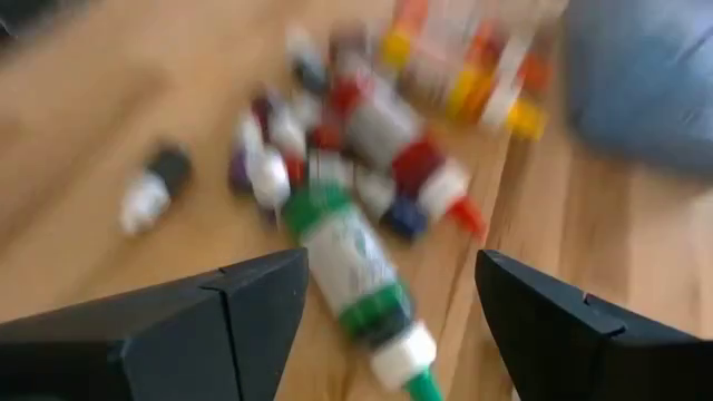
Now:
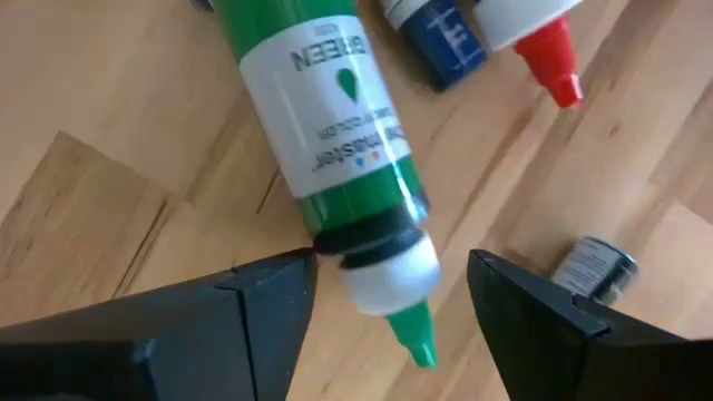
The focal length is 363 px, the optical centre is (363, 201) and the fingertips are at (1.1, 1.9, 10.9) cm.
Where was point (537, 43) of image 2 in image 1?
[456, 210]
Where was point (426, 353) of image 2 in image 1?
out of view
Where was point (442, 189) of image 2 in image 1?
[427, 300]
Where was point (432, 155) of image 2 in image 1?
[416, 282]
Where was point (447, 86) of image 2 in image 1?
[413, 242]
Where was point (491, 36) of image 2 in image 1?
[431, 213]
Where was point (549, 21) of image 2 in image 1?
[458, 198]
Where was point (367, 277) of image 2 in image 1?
[386, 357]
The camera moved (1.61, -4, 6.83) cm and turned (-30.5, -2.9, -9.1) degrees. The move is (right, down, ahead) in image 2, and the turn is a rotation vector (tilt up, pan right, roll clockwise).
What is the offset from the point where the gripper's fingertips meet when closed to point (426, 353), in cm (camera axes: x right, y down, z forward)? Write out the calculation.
Same point in image 1: out of view, so can't triangulate
Depth by eye ≈ 10.5 cm
Right of the camera = (x − centre x) × depth / focal length = (426 − 363) × 10.5 / 363 = 1.8 cm
Down from the camera = (y − centre y) × depth / focal length = (353 − 201) × 10.5 / 363 = 4.4 cm
Offset = (right, down, depth) − fingertips = (1.8, 4.4, 10.5) − (1.1, 1.9, 10.9) = (0.7, 2.5, -0.4) cm
Between the fingers? no
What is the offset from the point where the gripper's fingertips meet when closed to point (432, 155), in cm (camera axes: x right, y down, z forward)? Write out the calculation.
Same point in image 1: (416, 282)
Lens distortion: small
With the camera's turn undone = (416, 282) rotated by (30.5, 2.9, 9.1) degrees = (439, 94)
Shift in y = 94 − 155 = -61 px
Pixels from centre = 94 − 201 = -107 px
Depth = (focal length × move down − pixels from centre × move ahead) / shift = (363 × (-4) − (-107) × 6.83) / (-61) = (-1452 − (-730.81)) / (-61) = -721.19 / (-61) = 11.8 cm
Right of the camera = (x − centre x) × depth / focal length = (432 − 363) × 11.8 / 363 = 2.2 cm
Down from the camera = (y − centre y) × depth / focal length = (155 − 201) × 11.8 / 363 = -1.5 cm
Offset = (right, down, depth) − fingertips = (2.2, -1.5, 11.8) − (1.1, 1.9, 10.9) = (1.1, -3.4, 0.9) cm
Between the fingers? no
